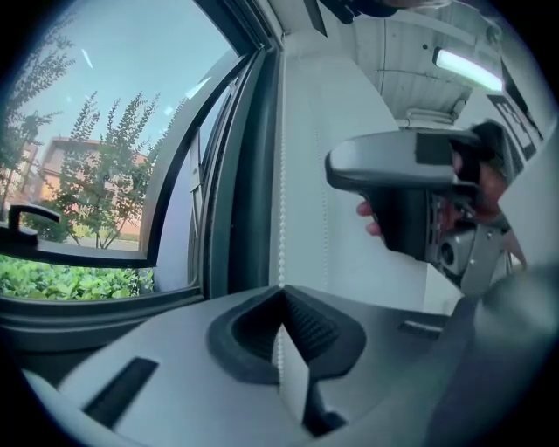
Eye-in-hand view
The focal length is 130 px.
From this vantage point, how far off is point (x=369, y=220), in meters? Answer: Around 0.155 meters.
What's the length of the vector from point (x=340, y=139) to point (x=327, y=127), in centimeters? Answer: They're about 3.8 centimeters apart.
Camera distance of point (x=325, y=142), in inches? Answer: I'd estimate 7.8 inches.
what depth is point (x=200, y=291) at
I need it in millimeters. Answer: About 141 millimeters from the camera.
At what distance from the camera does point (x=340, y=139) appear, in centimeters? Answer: That's 18.6 centimeters.
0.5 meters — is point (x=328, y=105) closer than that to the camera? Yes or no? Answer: yes
